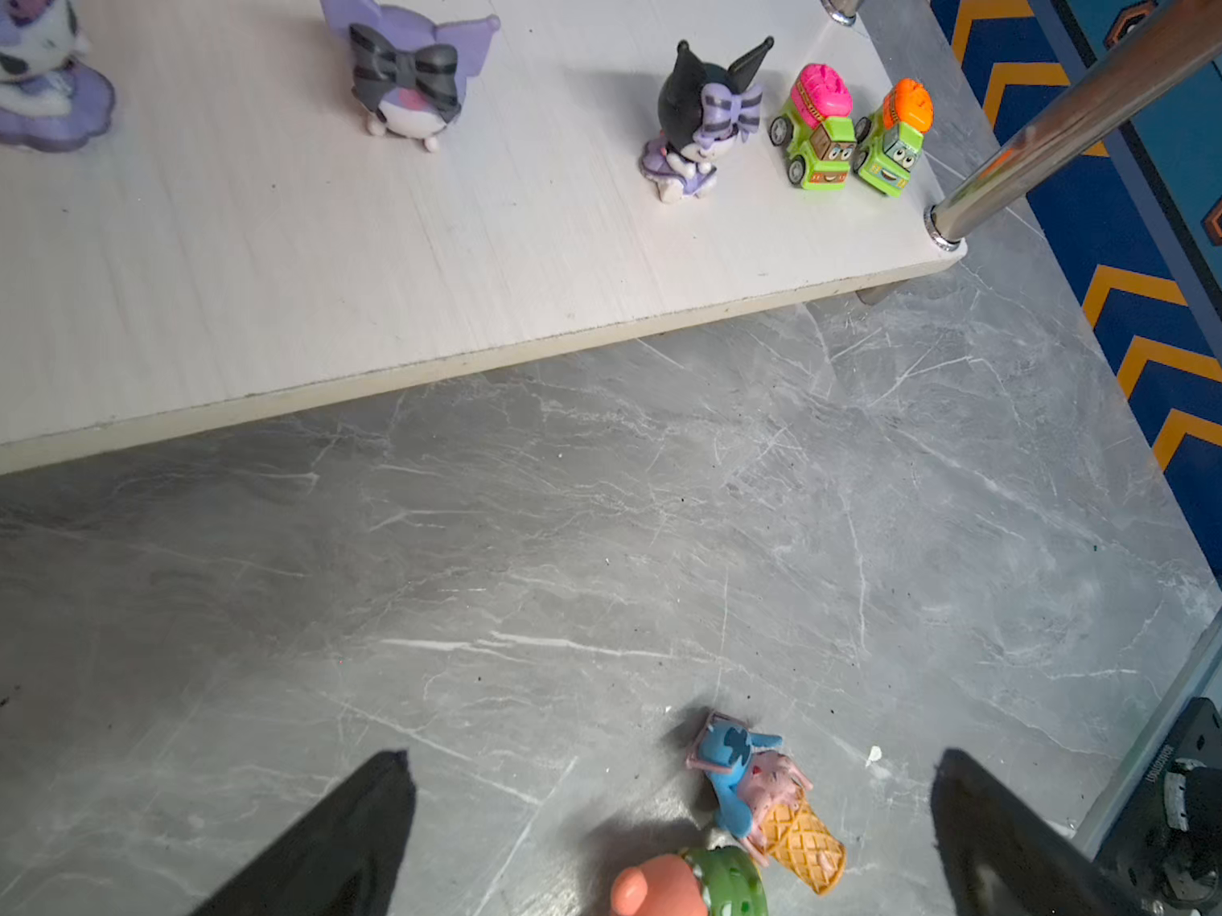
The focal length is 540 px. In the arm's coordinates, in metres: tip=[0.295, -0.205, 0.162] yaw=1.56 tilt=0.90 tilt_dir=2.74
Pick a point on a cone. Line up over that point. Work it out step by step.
Cone: at (755, 785)
Where the gripper would land: (508, 727)
Error right in the image ≈ 0.099 m
Error up in the image ≈ -0.024 m
Image right, in the arm's axes = (cos(yaw), sin(yaw)) = (cos(1.56), sin(1.56)) = (0.011, 1.000)
Image up, in the arm's axes = (-sin(yaw), cos(yaw)) = (-1.000, 0.011)
Move = error right * image right + error up * image up = 0.099 * (0.011, 1.000) + (-0.024) * (-1.000, 0.011) = (0.025, 0.099) m
Target = tip + move = (0.295, -0.205) + (0.025, 0.099) = (0.320, -0.106) m
Length of the move = sqrt(0.025^2 + 0.099^2) = 0.102 m
Lined up before moving (within 0.02 m)? 0.102 >= 0.02, so no
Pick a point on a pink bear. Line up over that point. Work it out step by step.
Pink bear: at (676, 911)
Where the gripper would land: (508, 727)
Error right in the image ≈ 0.060 m
Error up in the image ≈ -0.058 m
Image right, in the arm's axes = (cos(yaw), sin(yaw)) = (cos(1.56), sin(1.56)) = (0.011, 1.000)
Image up, in the arm's axes = (-sin(yaw), cos(yaw)) = (-1.000, 0.011)
Move = error right * image right + error up * image up = 0.060 * (0.011, 1.000) + (-0.058) * (-1.000, 0.011) = (0.059, 0.059) m
Target = tip + move = (0.295, -0.205) + (0.059, 0.059) = (0.354, -0.146) m
Length of the move = sqrt(0.059^2 + 0.059^2) = 0.083 m
Lined up before moving (within 0.02 m)? 0.083 >= 0.02, so no
